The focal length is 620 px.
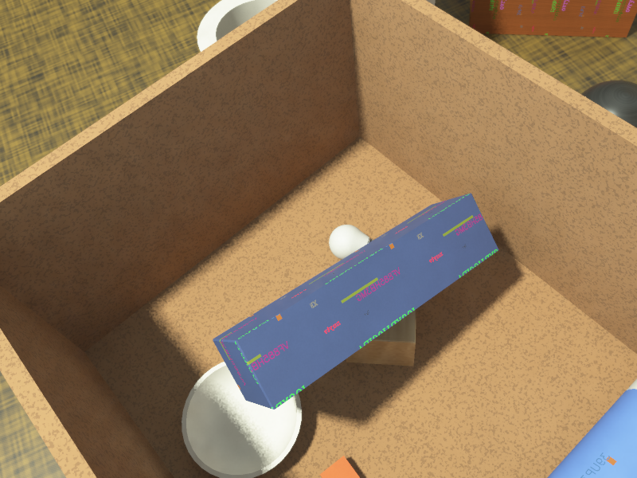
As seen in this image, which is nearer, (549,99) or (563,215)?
(549,99)

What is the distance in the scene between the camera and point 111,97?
1.944 ft

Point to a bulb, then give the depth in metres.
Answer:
(347,240), 0.453 metres

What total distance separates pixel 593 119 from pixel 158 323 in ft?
1.07

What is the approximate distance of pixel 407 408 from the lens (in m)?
0.41

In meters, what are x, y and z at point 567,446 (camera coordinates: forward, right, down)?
(0.391, 0.158, 0.131)

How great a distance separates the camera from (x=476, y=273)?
45.8cm

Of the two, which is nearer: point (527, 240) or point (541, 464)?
point (541, 464)

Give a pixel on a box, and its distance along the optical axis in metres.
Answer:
(353,301), 0.340 metres

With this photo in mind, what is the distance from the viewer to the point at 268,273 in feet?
1.56

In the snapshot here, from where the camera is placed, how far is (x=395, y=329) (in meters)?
0.39

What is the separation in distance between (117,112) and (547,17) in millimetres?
402

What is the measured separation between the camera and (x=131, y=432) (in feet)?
1.28

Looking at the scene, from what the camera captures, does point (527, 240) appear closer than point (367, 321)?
No

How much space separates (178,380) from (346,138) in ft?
0.78

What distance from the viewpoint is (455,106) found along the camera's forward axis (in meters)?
0.40

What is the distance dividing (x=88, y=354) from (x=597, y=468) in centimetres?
34.7

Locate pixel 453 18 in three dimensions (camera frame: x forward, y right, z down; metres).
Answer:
(0.357, 0.078, -0.127)

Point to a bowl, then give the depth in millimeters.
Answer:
(236, 428), 415 millimeters

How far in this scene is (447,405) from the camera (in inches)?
16.21
